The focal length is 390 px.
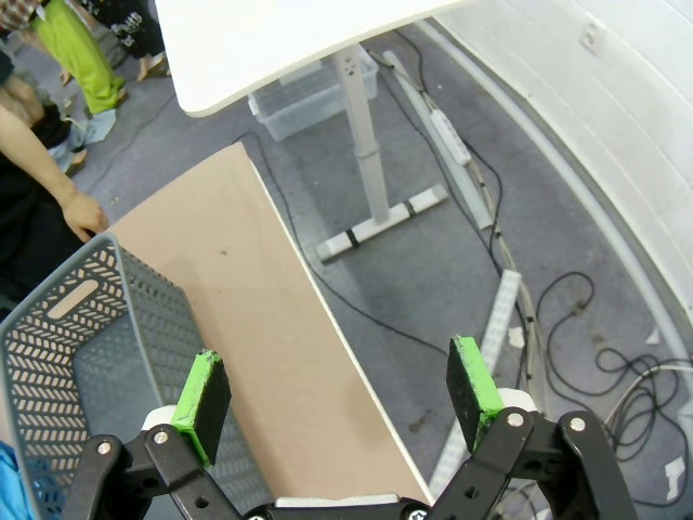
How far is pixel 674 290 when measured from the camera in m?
1.135

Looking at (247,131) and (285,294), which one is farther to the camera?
(247,131)

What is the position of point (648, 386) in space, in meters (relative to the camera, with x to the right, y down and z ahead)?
(1.057, 0.424, 1.066)

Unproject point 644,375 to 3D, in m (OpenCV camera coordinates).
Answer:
(1.043, 0.385, 1.079)

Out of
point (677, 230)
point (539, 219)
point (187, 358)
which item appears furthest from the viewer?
point (539, 219)

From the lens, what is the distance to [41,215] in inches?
24.05

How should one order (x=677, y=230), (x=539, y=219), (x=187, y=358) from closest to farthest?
(x=187, y=358)
(x=677, y=230)
(x=539, y=219)

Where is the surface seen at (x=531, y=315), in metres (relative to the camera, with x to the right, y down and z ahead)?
(0.615, 0.167, 1.239)

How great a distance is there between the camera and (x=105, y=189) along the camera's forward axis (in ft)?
5.725

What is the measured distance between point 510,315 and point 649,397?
0.627 metres

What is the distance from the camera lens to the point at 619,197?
48.78 inches

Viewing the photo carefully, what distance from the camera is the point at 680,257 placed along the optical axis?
1.035m

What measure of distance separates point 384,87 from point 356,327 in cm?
115.6

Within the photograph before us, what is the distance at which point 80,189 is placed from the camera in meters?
1.784

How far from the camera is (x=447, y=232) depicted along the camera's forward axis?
56.43 inches

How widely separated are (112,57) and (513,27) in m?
2.573

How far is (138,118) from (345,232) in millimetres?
1504

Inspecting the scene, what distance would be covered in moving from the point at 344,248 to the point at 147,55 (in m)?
1.956

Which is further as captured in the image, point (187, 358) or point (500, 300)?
point (500, 300)

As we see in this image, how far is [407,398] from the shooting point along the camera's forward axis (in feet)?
4.010

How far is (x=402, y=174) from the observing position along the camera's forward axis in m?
1.544

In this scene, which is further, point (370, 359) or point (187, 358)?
point (370, 359)

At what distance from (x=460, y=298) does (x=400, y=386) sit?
36.8 centimetres
